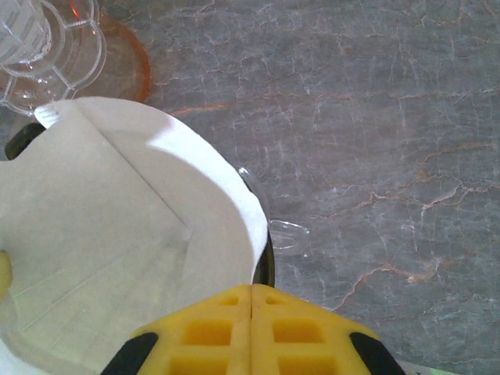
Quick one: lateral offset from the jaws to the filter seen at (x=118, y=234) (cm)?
Left 5.7 cm.
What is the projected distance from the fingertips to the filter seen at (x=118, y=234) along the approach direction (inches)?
1.4 in.
